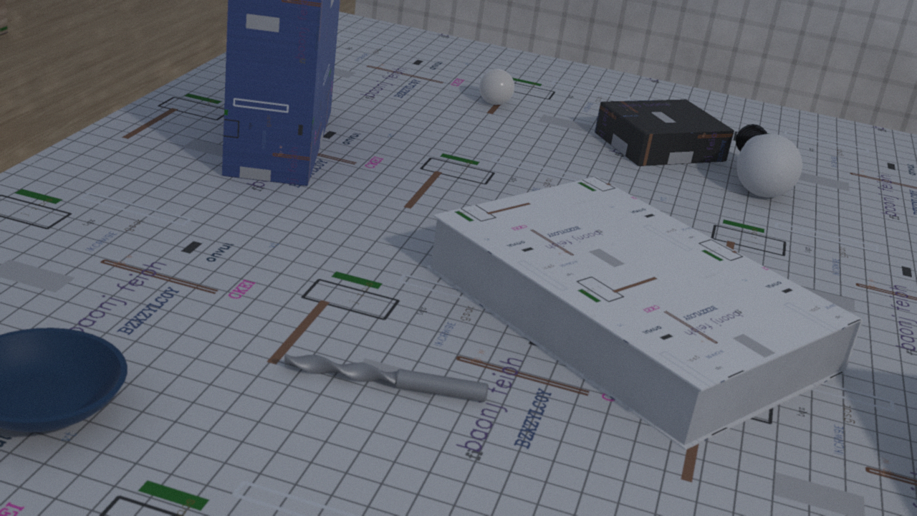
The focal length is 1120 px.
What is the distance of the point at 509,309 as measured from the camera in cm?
63.1

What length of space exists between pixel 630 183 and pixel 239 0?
317 millimetres

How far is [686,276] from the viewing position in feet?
2.08

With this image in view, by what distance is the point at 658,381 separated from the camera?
554 millimetres

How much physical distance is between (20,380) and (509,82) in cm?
52.8

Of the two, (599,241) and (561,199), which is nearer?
(599,241)

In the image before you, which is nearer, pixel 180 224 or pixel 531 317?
pixel 531 317

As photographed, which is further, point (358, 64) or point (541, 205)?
point (358, 64)

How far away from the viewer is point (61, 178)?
2.373ft

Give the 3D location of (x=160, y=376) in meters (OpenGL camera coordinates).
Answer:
(-0.145, -0.058, -0.545)

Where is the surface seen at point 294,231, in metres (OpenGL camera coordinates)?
(-0.103, 0.017, -0.700)

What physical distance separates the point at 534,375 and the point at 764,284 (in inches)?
5.90

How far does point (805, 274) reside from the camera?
74.0cm

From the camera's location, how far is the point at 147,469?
1.587ft

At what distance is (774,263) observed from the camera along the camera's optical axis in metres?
0.75

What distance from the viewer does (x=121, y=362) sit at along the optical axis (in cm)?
51.9

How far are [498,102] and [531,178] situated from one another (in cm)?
14.3
